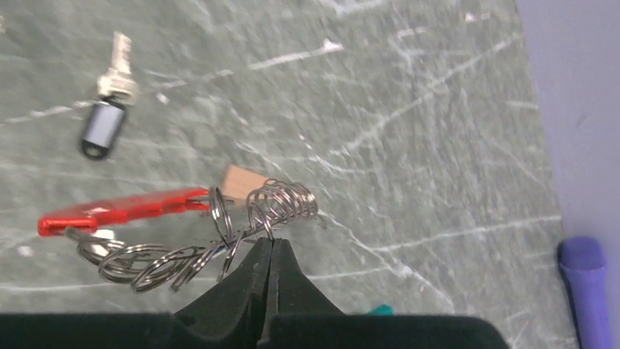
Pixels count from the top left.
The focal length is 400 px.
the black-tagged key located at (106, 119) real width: 2.3 cm
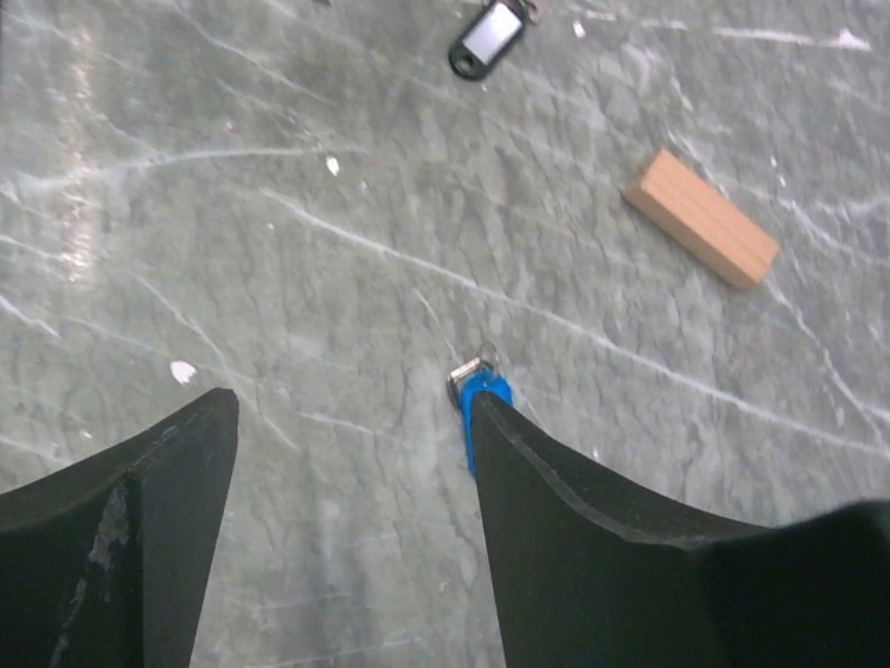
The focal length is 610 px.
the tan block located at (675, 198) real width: 2.8 cm
